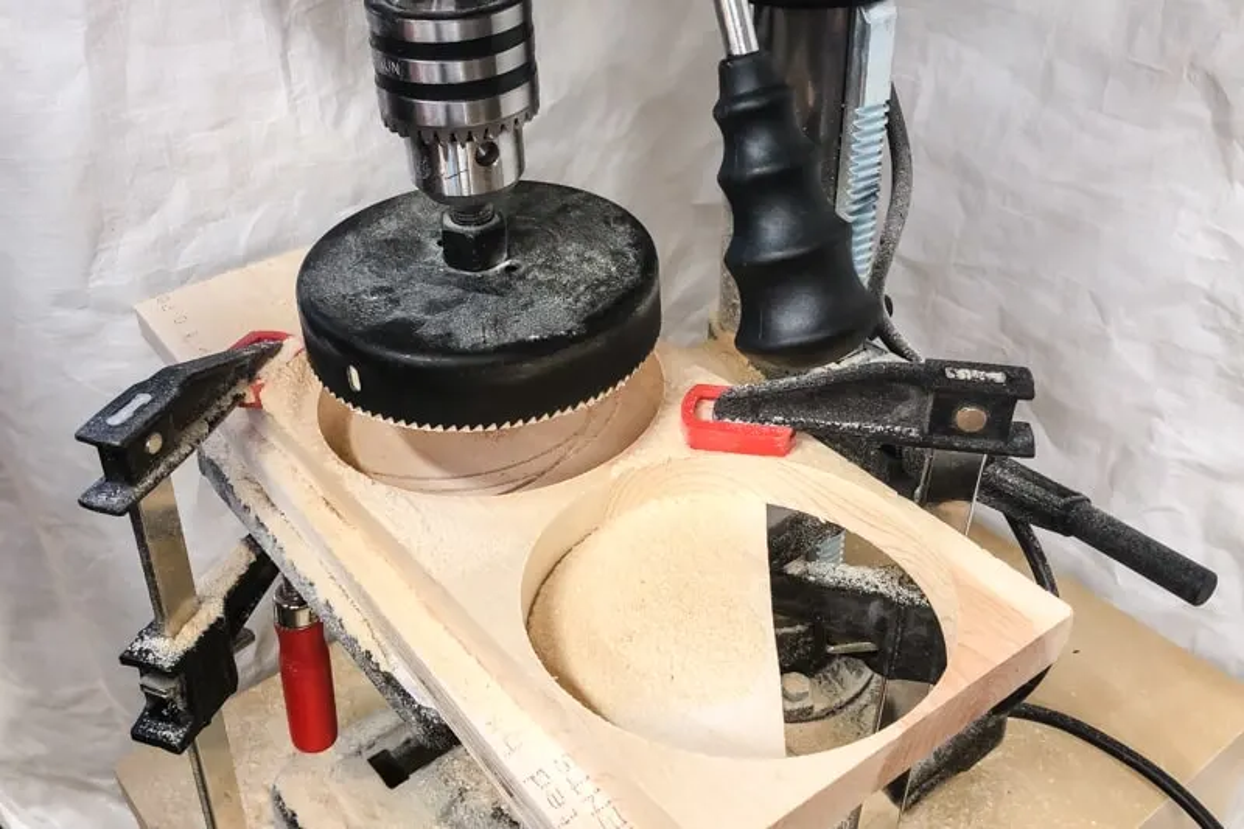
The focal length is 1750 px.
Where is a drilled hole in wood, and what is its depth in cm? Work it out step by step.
Location: (720, 618)
Edges: (527, 574), (941, 668)
Apparent size = sqrt((941 - 527)**2 + (668 - 574)**2) = 425 px
Actual size ~ 13.0 cm
Depth = focal length * actual size / apparent size = 1750 * 13.0 / 425 = 53.5 cm
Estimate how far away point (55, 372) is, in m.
0.671
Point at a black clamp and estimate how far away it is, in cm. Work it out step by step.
Location: (126, 486)
Edges: (173, 367), (182, 750)
Apparent size = sqrt((182 - 173)**2 + (750 - 367)**2) = 383 px
Actual size ~ 11.8 cm
Depth = focal length * actual size / apparent size = 1750 * 11.8 / 383 = 53.9 cm
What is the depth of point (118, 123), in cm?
63.7
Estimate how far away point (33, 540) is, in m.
0.699
